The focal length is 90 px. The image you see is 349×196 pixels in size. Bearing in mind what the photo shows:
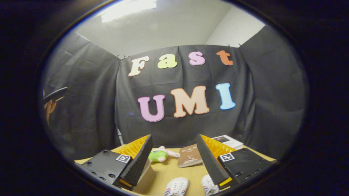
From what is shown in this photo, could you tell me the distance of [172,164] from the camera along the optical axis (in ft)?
1.429

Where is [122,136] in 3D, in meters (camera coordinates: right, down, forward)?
(-0.660, 0.491, 0.859)

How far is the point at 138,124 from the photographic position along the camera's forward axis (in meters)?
0.907

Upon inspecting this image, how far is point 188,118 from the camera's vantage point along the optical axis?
884mm

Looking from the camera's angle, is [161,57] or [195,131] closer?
[195,131]

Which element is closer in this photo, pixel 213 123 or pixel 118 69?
pixel 213 123

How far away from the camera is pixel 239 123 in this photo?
2.559ft

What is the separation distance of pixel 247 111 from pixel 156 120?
1.009m

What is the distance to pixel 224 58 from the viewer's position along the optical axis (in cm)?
89.9

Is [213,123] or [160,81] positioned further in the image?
[160,81]

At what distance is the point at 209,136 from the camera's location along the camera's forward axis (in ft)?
2.728

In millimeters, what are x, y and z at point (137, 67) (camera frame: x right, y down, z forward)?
(-512, -505, 1015)

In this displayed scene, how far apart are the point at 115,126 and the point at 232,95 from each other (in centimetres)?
141.2

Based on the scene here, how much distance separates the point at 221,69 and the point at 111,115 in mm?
1431

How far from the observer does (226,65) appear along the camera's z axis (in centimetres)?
88.8

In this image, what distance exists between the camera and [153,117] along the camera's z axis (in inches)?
36.27

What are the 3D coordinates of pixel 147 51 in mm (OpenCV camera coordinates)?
(-418, -824, 1047)

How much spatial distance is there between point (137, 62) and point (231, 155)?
4.312 feet

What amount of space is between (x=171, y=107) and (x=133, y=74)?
0.683 meters

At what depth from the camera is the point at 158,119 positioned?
3.002ft

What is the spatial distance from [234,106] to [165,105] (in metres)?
0.755
